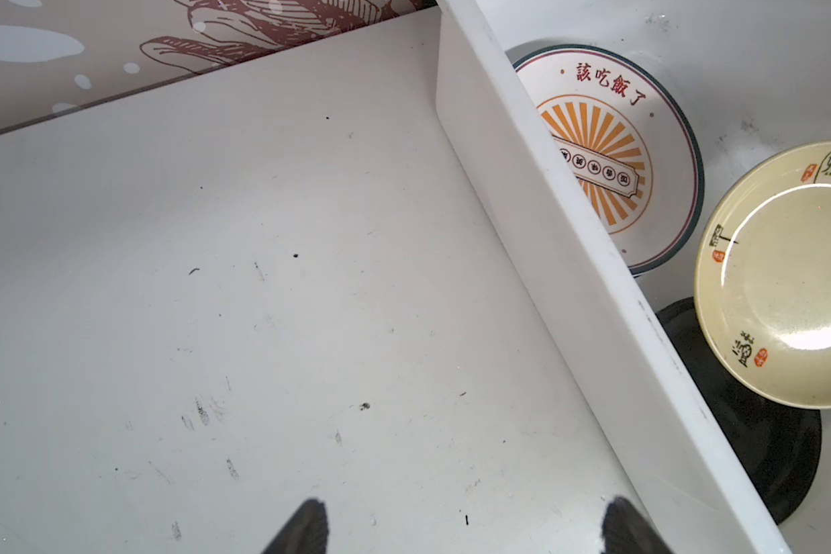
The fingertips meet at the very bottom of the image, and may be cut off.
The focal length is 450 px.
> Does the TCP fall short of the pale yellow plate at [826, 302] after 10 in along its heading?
No.
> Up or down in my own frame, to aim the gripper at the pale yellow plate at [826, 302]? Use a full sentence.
To aim directly at the pale yellow plate at [826, 302], the end effector must shift, in its own frame, down.
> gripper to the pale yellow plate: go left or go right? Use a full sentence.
The side of the gripper that the pale yellow plate is on is the right.
